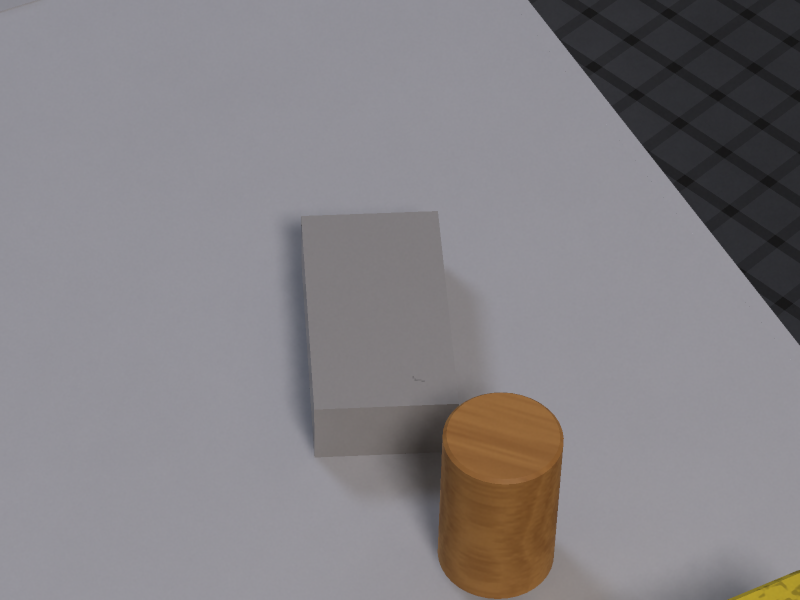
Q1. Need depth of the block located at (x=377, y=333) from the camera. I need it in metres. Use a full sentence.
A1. Measured from the camera, the block located at (x=377, y=333) is 0.672 m away.

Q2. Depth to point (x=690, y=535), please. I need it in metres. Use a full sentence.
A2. The range from the camera to point (x=690, y=535) is 0.656 m.

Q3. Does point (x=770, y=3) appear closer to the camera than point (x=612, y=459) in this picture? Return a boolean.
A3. false

